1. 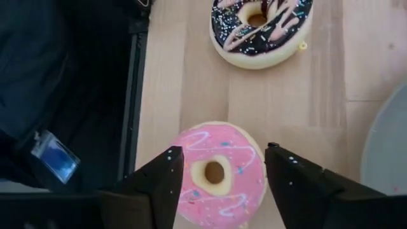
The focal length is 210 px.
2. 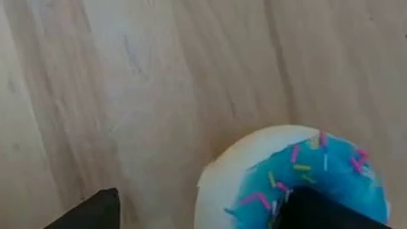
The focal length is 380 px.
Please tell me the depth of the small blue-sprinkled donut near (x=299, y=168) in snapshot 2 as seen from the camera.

9.7 cm

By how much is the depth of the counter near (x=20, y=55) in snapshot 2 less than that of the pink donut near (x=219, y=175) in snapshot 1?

4.6 cm

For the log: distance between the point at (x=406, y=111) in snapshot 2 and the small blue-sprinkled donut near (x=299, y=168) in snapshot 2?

5.8 cm

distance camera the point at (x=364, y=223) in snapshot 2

8.0 cm

